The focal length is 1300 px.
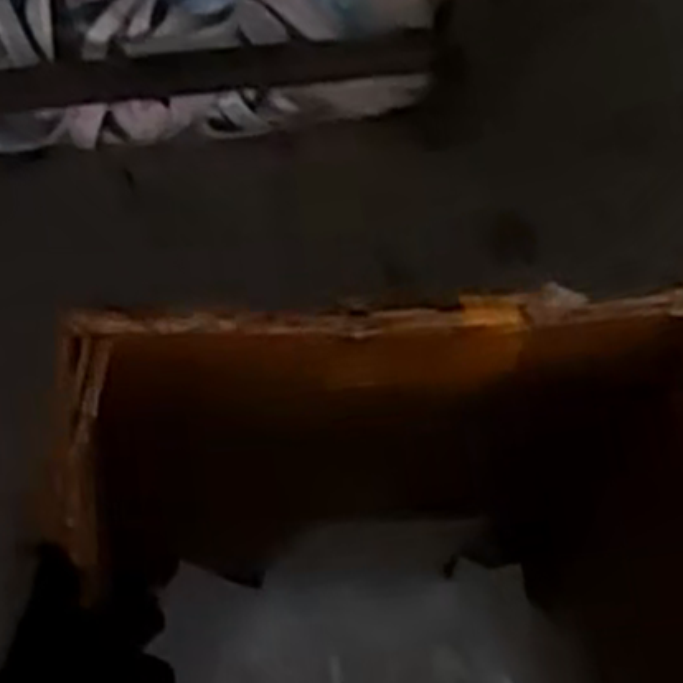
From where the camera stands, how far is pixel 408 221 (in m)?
1.55

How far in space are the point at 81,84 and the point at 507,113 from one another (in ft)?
1.61

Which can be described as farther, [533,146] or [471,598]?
[533,146]

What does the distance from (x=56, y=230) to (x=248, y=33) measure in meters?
0.32

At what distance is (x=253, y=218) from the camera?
1555 mm

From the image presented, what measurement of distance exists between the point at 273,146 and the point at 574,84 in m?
0.36

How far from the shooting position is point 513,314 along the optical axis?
78.8cm

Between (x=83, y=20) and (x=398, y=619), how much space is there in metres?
0.75

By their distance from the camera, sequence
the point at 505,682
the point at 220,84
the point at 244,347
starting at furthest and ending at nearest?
the point at 220,84 → the point at 505,682 → the point at 244,347

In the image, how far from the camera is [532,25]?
1.55 m

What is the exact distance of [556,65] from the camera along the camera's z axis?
1549 mm

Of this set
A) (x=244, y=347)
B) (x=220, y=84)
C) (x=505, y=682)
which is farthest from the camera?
(x=220, y=84)

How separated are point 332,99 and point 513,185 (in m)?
0.23

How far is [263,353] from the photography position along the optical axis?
2.620 feet

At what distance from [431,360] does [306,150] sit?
0.77 meters

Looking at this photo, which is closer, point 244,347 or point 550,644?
point 244,347

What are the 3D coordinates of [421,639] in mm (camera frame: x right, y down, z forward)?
(75, 281, 1245)

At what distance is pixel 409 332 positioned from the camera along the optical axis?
78.5 cm

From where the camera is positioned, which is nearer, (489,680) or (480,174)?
(489,680)

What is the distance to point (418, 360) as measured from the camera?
2.680 feet

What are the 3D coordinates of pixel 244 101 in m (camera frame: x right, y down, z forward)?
(-0.110, -0.273, 1.468)

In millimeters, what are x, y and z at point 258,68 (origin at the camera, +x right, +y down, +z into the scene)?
(-92, -301, 1423)

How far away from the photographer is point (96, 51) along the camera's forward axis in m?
1.45
